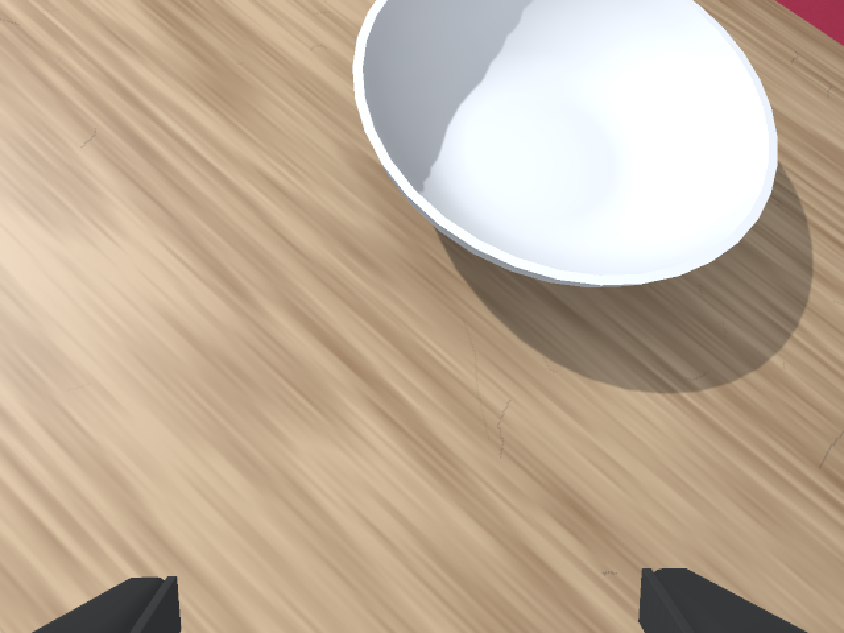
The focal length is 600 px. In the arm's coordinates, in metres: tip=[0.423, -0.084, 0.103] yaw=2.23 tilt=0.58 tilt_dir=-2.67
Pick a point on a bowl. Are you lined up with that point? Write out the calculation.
Bowl: at (569, 131)
Going straight down, the gripper lands at: (388, 591)
Error right in the picture ~ 0.067 m
Error up in the picture ~ 0.157 m
Picture right, in the arm's axes = (cos(yaw), sin(yaw)) = (cos(2.23), sin(2.23)) = (-0.612, 0.790)
Picture up, in the arm's axes = (-sin(yaw), cos(yaw)) = (-0.790, -0.612)
Move = error right * picture right + error up * picture up = 0.067 * (-0.612, 0.790) + 0.157 * (-0.790, -0.612) = (-0.165, -0.043) m
Target = tip + move = (0.423, -0.084) + (-0.165, -0.043) = (0.258, -0.127) m
Length of the move = sqrt((-0.165)**2 + (-0.043)**2) = 0.171 m
Lined up (within 0.02 m)? 0.171 >= 0.02, so no
